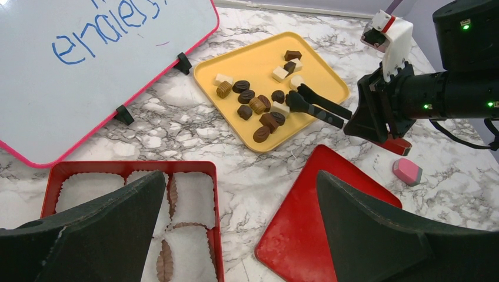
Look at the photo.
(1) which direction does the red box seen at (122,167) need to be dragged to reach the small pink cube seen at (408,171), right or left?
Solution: Right
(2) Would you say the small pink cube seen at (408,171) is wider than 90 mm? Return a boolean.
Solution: False
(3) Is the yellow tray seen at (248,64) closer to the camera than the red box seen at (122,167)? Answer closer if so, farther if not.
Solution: Farther
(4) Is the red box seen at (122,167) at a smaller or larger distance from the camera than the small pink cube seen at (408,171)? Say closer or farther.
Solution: Closer
